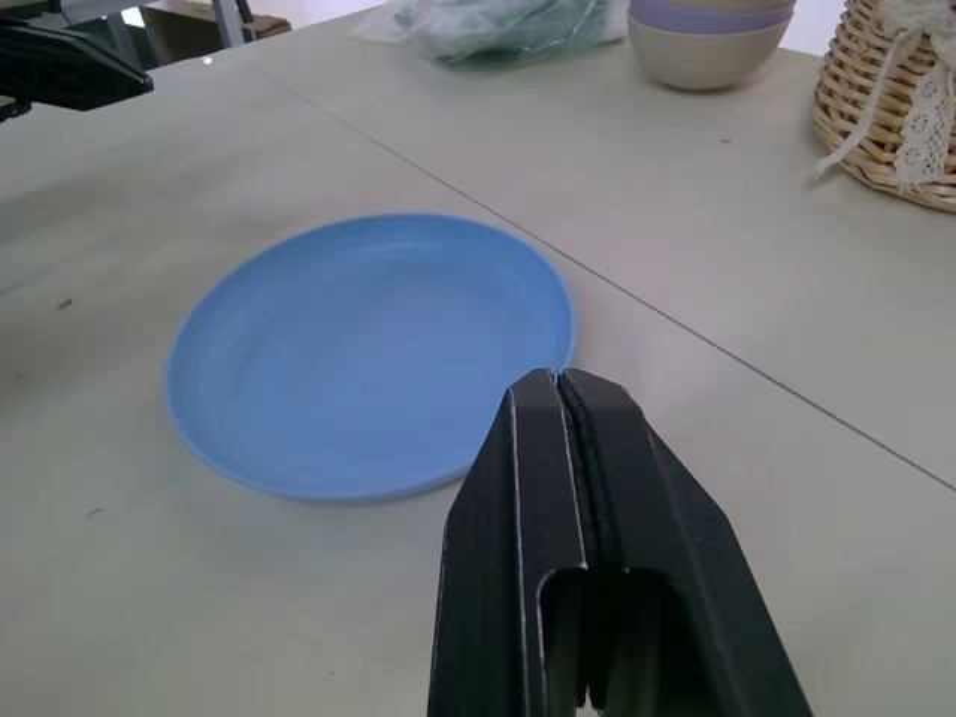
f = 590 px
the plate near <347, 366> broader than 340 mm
no

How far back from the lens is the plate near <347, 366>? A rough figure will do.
292 mm

